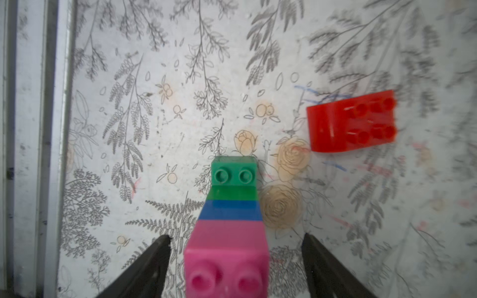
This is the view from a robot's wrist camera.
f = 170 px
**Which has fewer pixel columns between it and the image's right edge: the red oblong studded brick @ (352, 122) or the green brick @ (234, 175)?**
the red oblong studded brick

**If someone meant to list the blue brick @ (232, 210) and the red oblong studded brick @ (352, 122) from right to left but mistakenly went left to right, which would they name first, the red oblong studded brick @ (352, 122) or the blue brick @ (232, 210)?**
the blue brick

